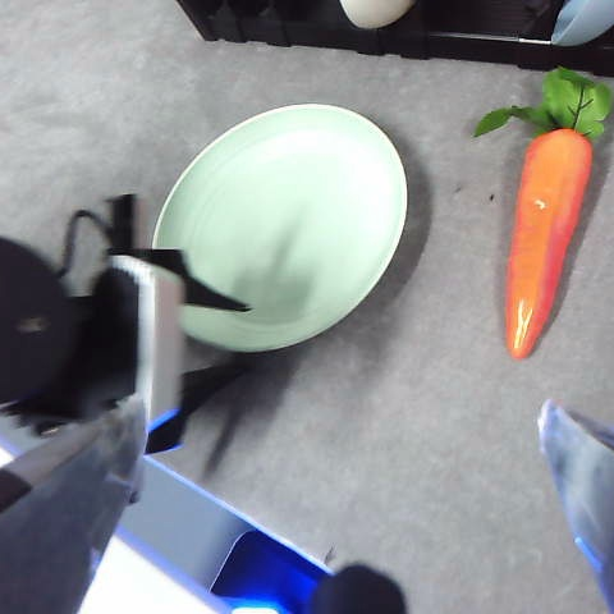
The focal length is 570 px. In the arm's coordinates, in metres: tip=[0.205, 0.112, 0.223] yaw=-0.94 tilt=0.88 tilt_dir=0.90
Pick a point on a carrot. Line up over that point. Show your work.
Carrot: pixel (546, 230)
Going straight down, the gripper lands at: (460, 524)
Gap right in the picture: about 0.067 m
Gap up in the picture: about 0.154 m
Picture right, in the arm's axes = (cos(yaw), sin(yaw)) = (cos(-0.94), sin(-0.94)) = (0.590, -0.808)
Picture up, in the arm's axes = (-sin(yaw), cos(yaw)) = (0.808, 0.590)
Move = gap right * picture right + gap up * picture up = 0.067 * (0.590, -0.808) + 0.154 * (0.808, 0.590) = (0.164, 0.037) m
New position = tip + move = (0.205, 0.112) + (0.164, 0.037) = (0.369, 0.149) m
Length of the move = sqrt(0.164^2 + 0.037^2) = 0.168 m
Lined up before moving (within 0.02 m)? 0.168 >= 0.02, so no
